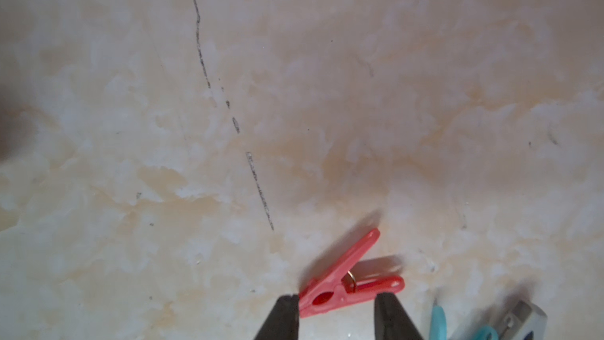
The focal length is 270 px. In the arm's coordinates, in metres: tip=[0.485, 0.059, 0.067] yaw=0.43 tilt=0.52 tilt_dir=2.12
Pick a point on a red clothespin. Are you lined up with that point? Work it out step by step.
Red clothespin: pixel (329, 294)
Going straight down, the gripper lands at: (348, 274)
Gap right in the picture ≈ -0.009 m
Gap up in the picture ≈ -0.011 m
Picture right, in the arm's axes = (cos(yaw), sin(yaw)) = (cos(0.43), sin(0.43)) = (0.909, 0.417)
Picture up, in the arm's axes = (-sin(yaw), cos(yaw)) = (-0.417, 0.909)
Move = gap right × picture right + gap up × picture up = -0.009 × (0.909, 0.417) + (-0.011) × (-0.417, 0.909) = (-0.004, -0.014) m
New position = tip + move = (0.485, 0.059) + (-0.004, -0.014) = (0.481, 0.045) m
Length of the move = √((-0.004)² + (-0.014)²) = 0.015 m
Lined up (within 0.02 m)? 0.015 < 0.02, so yes
